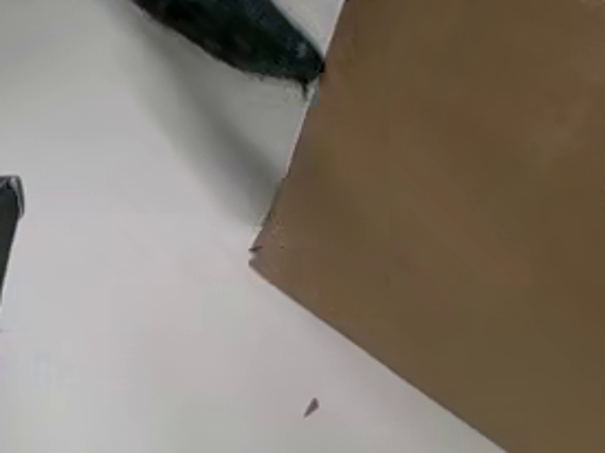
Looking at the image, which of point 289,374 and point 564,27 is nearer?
point 564,27

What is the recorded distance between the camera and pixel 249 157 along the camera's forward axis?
1.039 ft

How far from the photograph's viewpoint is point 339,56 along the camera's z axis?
210 mm

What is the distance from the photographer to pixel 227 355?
283mm

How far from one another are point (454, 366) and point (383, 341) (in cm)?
2.4

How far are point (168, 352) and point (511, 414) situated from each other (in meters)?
0.105

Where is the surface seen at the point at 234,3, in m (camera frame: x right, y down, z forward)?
(-0.017, -0.055, 0.211)

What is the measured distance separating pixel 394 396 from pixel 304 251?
0.177ft

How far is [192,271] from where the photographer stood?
294 millimetres

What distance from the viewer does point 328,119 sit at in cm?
22.7

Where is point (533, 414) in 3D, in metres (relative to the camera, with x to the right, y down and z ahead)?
(0.066, 0.053, 0.264)

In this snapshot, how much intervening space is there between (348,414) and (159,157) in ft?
0.363

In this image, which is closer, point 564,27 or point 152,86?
point 564,27

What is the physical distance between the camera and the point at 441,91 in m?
0.198

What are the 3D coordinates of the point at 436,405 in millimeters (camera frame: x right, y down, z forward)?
(41, 55, 284)

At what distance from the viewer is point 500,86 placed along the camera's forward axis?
18.8 centimetres

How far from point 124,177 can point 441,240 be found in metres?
0.126

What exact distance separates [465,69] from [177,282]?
13.8 centimetres

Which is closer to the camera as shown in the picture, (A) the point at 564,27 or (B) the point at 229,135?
(A) the point at 564,27

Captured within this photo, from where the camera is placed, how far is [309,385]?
28.1 centimetres

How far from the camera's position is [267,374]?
0.281 m
